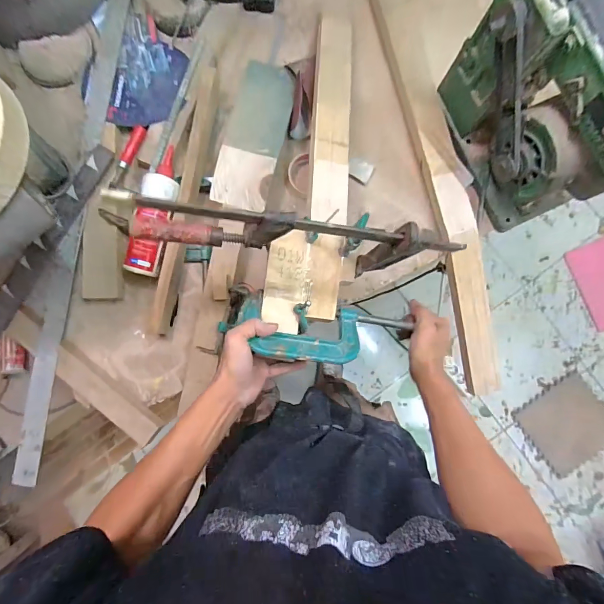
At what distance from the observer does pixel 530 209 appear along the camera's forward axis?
2.229ft

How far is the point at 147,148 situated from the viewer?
27.83 inches

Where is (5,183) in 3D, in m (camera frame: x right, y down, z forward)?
(-0.359, -0.140, 0.414)

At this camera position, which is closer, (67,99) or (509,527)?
(509,527)

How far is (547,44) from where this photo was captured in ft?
1.622

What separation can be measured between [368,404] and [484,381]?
231 millimetres

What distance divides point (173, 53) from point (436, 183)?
0.567 metres

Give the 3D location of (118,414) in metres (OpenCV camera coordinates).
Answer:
(-0.349, 0.215, 0.622)

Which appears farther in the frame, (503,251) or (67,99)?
(503,251)

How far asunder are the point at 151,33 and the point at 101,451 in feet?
4.403

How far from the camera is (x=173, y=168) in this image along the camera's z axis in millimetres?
692

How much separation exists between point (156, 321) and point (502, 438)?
52.41 inches

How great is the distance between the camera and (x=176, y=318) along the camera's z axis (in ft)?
2.240

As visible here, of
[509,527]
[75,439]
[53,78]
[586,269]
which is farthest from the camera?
[586,269]

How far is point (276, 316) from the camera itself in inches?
19.27

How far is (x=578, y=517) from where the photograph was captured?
1317 millimetres

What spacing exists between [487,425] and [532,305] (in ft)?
1.595

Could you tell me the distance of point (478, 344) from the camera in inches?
27.99

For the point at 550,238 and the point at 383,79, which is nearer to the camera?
the point at 383,79

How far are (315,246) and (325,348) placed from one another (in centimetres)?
14.7

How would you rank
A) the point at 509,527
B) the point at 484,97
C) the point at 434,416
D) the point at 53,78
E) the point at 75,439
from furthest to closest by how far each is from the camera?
the point at 75,439
the point at 53,78
the point at 484,97
the point at 434,416
the point at 509,527

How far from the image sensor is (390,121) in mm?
728

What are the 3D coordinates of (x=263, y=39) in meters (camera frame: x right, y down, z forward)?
(-0.083, -0.514, 0.747)
